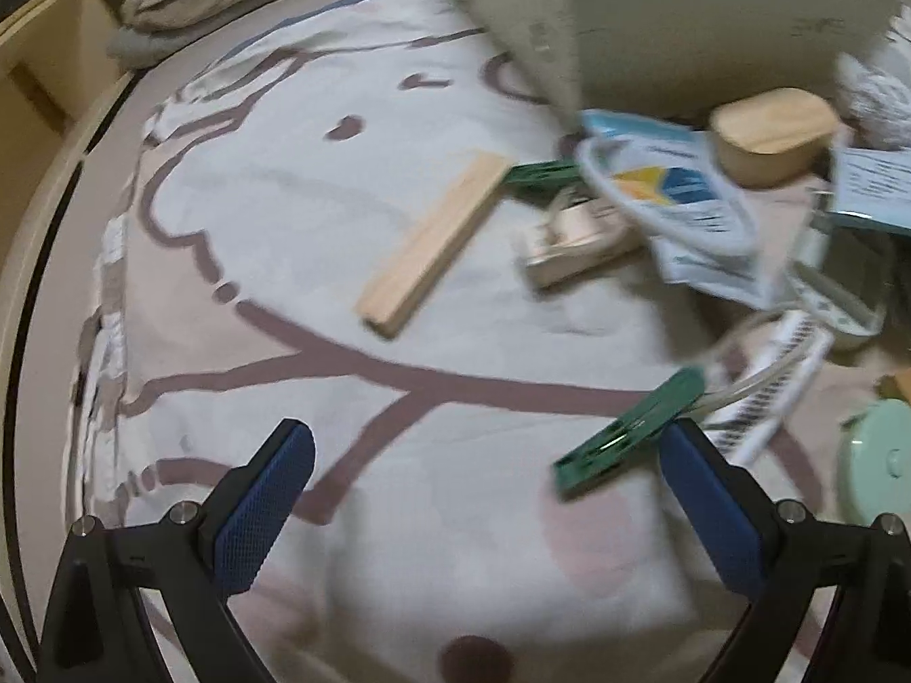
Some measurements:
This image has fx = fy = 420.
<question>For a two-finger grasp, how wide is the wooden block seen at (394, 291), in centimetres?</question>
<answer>2.1 centimetres.</answer>
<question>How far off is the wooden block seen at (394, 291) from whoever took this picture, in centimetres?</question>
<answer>16.1 centimetres.</answer>
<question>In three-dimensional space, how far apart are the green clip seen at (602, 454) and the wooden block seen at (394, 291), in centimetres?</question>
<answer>9.7 centimetres.</answer>
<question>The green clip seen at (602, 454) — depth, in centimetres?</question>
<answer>11.5 centimetres.</answer>
